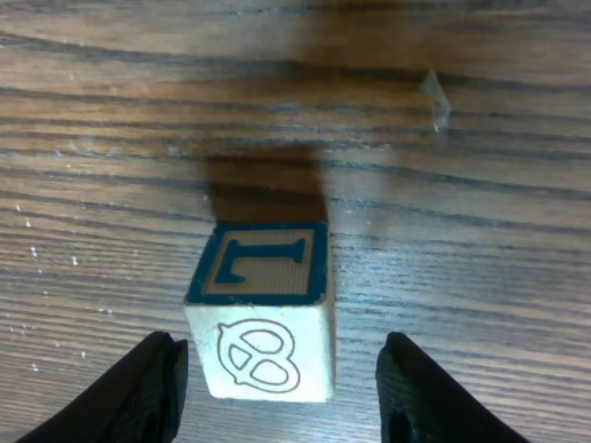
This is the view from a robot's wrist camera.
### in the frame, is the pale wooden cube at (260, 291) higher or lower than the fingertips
higher

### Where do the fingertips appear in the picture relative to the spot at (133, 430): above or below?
above

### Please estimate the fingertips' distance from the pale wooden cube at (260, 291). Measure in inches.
0.7

